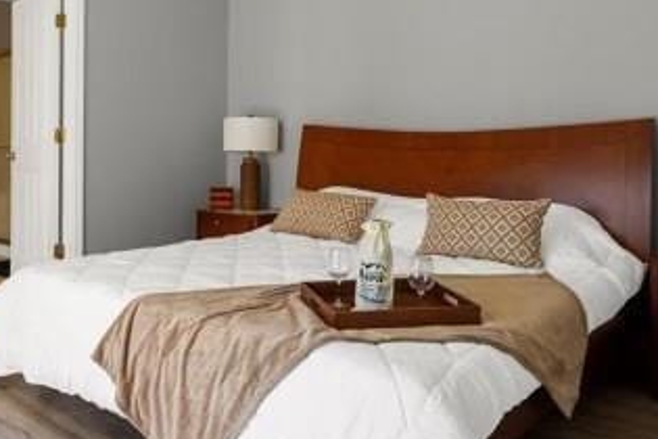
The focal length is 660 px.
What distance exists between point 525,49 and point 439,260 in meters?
1.39

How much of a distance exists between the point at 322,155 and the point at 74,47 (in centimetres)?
176

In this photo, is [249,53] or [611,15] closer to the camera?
[611,15]

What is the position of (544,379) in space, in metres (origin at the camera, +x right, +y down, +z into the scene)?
(0.62, 0.46, 2.11)

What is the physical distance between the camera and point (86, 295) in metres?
2.38

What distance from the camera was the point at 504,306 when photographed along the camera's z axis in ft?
7.83

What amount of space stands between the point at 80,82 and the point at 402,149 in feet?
6.76

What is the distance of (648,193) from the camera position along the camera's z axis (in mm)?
3364

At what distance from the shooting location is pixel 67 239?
4.13 metres

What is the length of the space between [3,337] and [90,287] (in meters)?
0.57

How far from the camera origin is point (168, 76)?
4.56m

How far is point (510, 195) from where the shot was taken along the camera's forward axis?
146 inches

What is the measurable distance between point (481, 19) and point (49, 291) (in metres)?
2.80

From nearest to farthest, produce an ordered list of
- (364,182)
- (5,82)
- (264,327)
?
(264,327)
(364,182)
(5,82)

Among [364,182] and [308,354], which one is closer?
[308,354]

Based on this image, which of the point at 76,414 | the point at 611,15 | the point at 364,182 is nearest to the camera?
the point at 76,414

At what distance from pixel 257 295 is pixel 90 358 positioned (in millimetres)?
628

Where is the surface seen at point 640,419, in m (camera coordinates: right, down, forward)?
(1.23, 0.80, 2.98)

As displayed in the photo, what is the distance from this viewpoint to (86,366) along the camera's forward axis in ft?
7.60

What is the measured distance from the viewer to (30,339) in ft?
8.27

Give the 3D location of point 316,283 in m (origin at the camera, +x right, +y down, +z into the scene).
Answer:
(-0.05, 0.22, 2.40)

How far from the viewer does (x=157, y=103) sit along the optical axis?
451 centimetres

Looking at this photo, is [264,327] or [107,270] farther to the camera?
[107,270]
